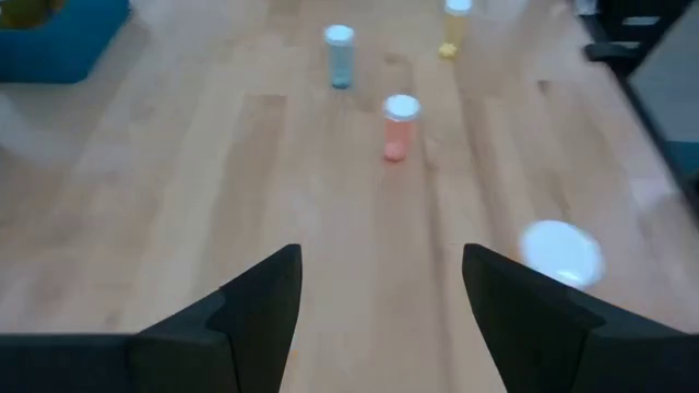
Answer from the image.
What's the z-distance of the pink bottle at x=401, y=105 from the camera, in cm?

Approx. 29.0 centimetres.

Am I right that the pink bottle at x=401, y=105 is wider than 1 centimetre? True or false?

True.

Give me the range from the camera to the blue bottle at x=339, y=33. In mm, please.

Approx. 346 millimetres.

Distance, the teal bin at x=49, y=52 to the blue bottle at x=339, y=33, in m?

Approx. 0.297 metres.

